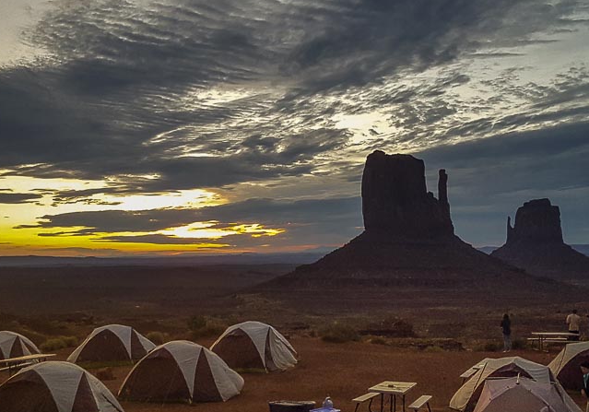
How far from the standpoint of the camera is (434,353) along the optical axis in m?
25.1

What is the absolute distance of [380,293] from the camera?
257 feet

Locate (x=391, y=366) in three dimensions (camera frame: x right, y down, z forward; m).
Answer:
(3.56, 5.88, 21.84)

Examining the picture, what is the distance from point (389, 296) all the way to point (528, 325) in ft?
110

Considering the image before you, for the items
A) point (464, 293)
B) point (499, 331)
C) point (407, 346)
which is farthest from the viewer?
point (464, 293)

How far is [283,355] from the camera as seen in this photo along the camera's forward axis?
22.3 meters

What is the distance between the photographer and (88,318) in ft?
143

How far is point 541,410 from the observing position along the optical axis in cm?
1048

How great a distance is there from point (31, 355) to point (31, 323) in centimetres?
1521

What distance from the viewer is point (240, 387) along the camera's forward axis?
1761cm

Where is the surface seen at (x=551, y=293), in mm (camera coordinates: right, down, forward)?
(33983, 11602, 77394)

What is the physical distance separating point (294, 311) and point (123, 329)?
124 ft

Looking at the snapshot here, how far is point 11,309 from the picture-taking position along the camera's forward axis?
6363cm

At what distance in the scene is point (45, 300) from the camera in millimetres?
80094

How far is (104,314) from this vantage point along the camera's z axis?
55913 millimetres

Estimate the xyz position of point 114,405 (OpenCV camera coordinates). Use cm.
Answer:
(-377, 420, 1293)

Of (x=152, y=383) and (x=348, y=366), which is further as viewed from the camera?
(x=348, y=366)

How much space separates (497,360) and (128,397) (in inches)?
377

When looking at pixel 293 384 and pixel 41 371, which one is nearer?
pixel 41 371

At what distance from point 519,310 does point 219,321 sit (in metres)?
30.3

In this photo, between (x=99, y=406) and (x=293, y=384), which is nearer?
(x=99, y=406)

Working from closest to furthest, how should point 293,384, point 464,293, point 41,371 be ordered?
point 41,371, point 293,384, point 464,293

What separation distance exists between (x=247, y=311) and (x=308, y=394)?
42.5m
